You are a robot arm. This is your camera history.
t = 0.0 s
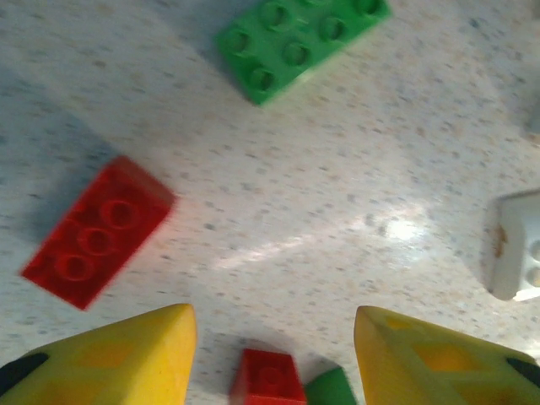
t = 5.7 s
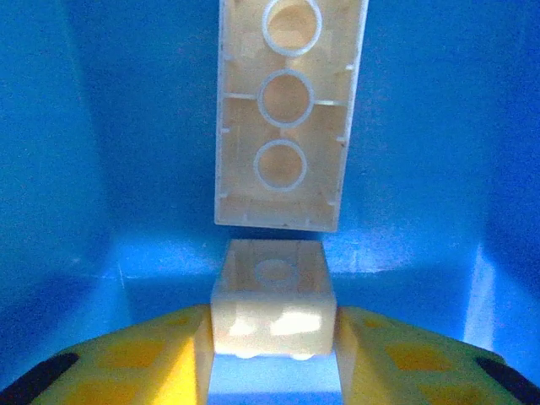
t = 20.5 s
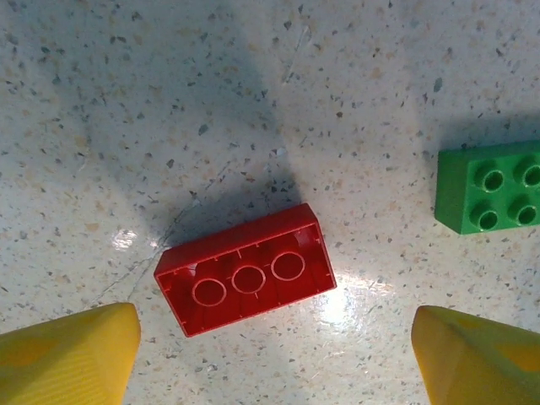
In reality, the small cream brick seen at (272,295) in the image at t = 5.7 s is 0.032 m wide.
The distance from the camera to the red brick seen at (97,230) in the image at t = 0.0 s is 0.136 m.
